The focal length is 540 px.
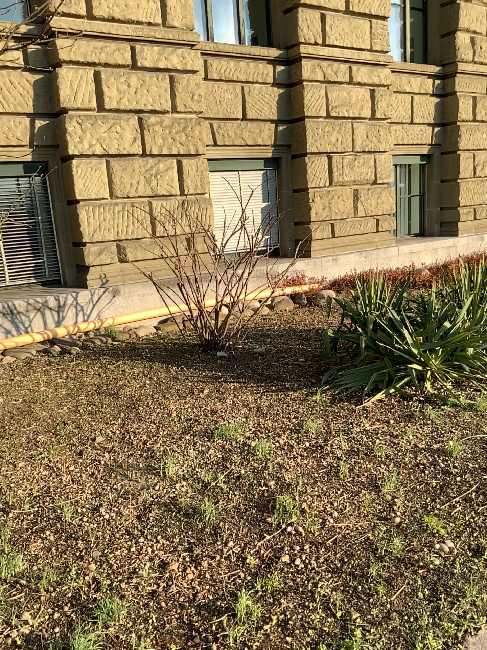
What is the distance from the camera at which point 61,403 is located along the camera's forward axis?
392cm

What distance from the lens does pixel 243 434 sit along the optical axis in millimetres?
3404

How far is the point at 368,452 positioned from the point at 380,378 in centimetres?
107

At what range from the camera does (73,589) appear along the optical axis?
210 cm

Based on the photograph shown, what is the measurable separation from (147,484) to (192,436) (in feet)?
1.93

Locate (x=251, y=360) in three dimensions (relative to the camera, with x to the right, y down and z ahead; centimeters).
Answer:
(8, 38, 482)

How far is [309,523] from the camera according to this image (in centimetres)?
248

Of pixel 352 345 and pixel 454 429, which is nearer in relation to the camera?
pixel 454 429

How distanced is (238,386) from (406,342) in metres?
1.35

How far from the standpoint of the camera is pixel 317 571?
85.4 inches

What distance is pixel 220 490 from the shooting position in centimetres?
278

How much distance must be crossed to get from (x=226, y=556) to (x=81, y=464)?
1.17 meters

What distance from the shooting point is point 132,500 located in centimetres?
272

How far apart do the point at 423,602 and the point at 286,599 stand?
503 mm

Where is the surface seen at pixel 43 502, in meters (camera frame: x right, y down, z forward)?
(-1.00, 0.93, 2.70)

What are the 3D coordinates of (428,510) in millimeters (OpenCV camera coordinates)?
(884, 913, 2553)

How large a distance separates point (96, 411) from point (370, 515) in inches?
83.0

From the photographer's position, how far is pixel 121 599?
2047 millimetres

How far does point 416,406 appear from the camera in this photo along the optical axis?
143 inches
